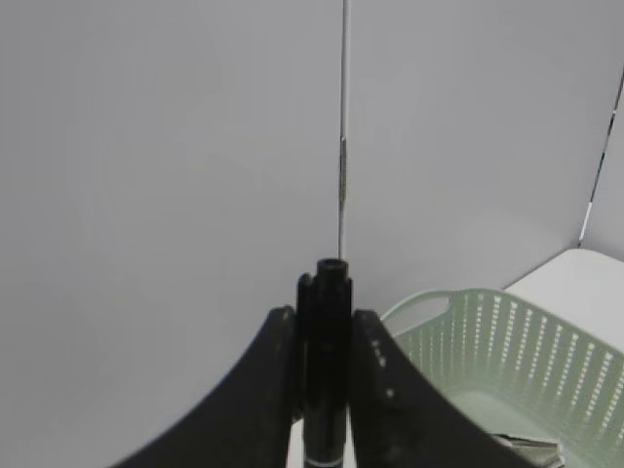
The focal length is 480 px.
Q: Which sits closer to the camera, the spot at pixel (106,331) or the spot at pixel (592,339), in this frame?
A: the spot at pixel (106,331)
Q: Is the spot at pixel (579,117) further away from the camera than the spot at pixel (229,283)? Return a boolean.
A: true
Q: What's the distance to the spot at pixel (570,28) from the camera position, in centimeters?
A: around 42.4 centimeters
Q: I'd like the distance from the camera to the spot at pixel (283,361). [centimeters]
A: around 9.2 centimeters
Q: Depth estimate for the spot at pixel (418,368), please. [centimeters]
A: around 36.1 centimeters
